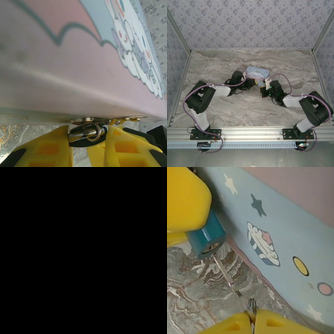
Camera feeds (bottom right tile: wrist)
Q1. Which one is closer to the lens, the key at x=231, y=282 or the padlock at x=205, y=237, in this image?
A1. I'd say the padlock.

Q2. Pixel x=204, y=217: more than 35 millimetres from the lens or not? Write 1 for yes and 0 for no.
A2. 1

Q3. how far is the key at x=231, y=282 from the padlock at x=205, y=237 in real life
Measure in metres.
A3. Best guess: 0.081 metres.

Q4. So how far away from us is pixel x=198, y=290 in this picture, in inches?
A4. 6.6 inches from the camera.

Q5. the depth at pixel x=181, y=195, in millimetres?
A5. 76 millimetres or so.

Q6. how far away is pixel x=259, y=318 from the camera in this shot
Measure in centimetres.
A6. Somewhere near 8.7 centimetres.

